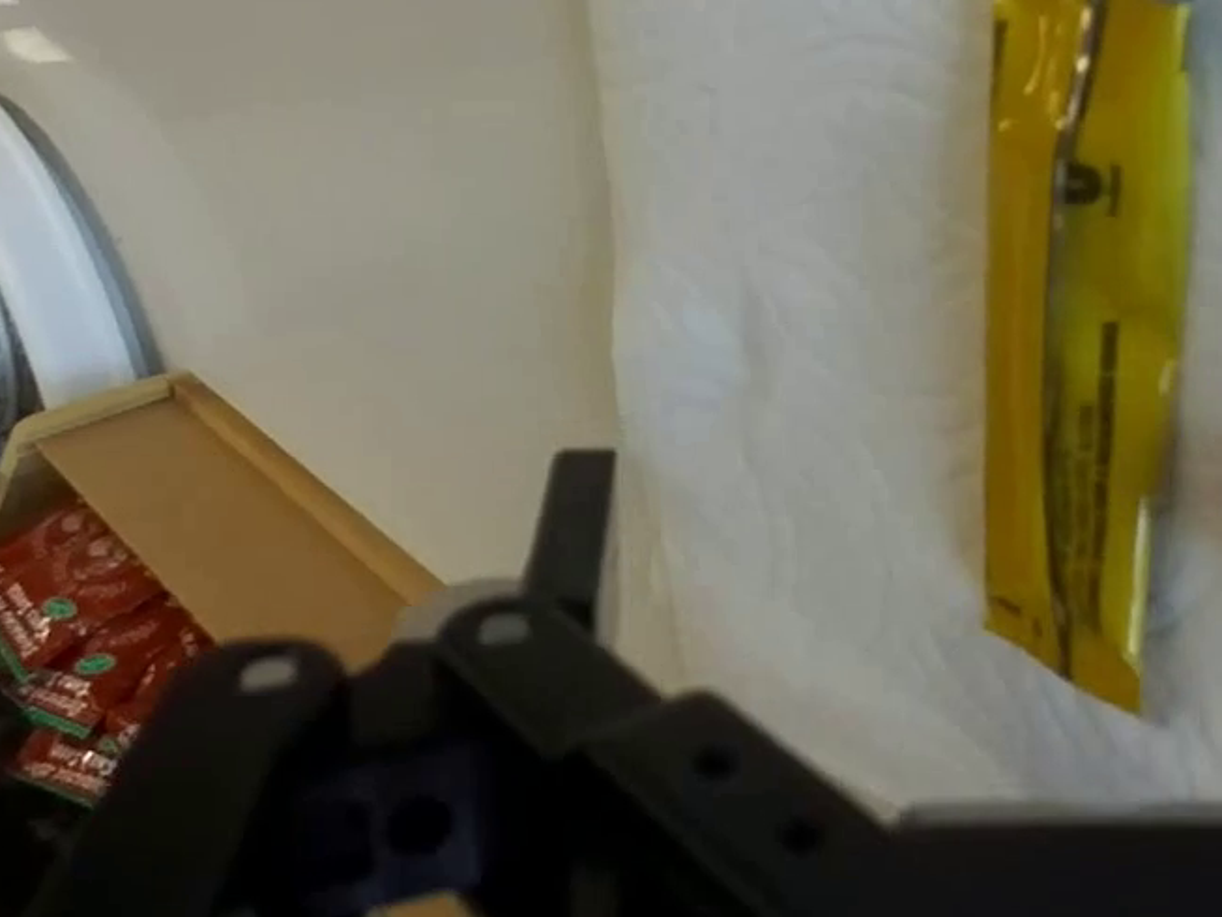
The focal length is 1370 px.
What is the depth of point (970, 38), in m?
0.175
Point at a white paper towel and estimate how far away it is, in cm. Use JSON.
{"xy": [785, 210], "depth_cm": 20.9}
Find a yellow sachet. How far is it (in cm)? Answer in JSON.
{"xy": [1118, 304], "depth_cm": 16.6}
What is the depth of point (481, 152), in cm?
26.8
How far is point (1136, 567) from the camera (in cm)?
17.3
